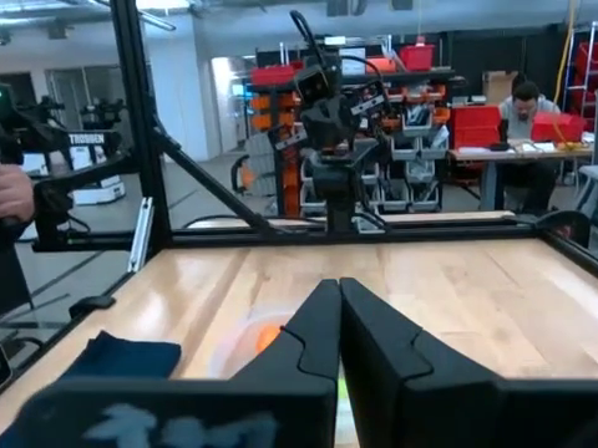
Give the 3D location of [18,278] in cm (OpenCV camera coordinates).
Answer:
(-170.6, 32.9, 240.2)

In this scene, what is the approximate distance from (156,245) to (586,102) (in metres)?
4.426

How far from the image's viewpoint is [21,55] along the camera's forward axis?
4521 mm

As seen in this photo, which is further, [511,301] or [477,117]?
[477,117]

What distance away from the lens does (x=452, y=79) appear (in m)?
2.548

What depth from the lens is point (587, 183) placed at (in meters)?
2.133

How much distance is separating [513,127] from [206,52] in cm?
375.6

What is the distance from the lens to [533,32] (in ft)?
13.313

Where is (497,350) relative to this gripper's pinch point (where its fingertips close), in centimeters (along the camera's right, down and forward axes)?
(21.5, 12.4, 34.3)

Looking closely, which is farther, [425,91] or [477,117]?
[477,117]

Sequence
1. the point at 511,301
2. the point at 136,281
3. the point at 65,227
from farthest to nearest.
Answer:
the point at 65,227
the point at 136,281
the point at 511,301

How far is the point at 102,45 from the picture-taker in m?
4.534

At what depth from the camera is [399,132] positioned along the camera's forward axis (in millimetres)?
2546

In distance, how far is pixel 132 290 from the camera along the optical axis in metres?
0.653

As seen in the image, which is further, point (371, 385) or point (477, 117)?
point (477, 117)

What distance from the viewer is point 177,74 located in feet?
16.508

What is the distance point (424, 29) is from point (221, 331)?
4.706 meters

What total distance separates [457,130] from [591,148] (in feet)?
2.552

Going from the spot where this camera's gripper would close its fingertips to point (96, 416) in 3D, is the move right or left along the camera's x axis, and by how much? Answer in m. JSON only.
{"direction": "left", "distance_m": 0.027}

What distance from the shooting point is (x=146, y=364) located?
0.436 meters

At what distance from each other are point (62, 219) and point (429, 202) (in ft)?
7.895

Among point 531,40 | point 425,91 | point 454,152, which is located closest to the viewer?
point 425,91

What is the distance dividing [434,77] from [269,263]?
2.178 meters

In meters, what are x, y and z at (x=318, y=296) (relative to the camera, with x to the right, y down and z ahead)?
(0.004, 0.016, 0.090)

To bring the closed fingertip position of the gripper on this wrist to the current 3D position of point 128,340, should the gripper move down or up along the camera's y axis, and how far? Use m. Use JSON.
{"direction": "down", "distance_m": 0.119}

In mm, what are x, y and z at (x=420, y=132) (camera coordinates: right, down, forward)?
(755, -570, 2510)

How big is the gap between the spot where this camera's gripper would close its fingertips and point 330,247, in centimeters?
70.3
